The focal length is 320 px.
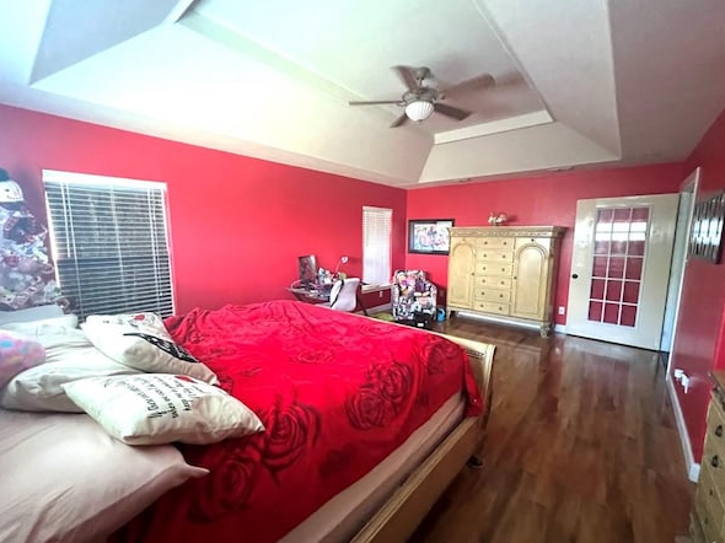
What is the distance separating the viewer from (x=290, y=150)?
3.34m

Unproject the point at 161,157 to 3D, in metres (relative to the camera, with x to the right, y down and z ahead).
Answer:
(-1.81, -1.02, 2.92)

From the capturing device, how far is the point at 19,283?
208 centimetres

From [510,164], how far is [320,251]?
2710 millimetres

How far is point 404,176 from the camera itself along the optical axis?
15.6ft

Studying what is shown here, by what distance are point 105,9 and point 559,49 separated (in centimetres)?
235

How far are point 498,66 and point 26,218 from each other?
11.6ft

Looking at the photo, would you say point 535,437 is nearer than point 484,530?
No

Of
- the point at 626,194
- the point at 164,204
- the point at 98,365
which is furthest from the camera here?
the point at 626,194

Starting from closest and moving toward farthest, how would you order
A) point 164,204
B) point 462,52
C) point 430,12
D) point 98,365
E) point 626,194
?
point 98,365, point 430,12, point 462,52, point 164,204, point 626,194

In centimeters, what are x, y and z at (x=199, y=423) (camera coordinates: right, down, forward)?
(-45, 42, 89)

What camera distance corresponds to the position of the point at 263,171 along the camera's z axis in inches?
145

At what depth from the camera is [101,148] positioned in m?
2.59

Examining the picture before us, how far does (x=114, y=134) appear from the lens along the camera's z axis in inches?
104

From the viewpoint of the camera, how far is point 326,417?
1.20m

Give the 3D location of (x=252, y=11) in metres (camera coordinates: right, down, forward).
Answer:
(-0.66, -1.56, 1.97)

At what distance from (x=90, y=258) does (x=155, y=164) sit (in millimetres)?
966

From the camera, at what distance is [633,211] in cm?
397

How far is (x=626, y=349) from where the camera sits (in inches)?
156

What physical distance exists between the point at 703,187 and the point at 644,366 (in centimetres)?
190

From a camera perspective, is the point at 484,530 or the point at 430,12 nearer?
the point at 484,530

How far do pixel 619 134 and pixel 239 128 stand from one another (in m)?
3.28
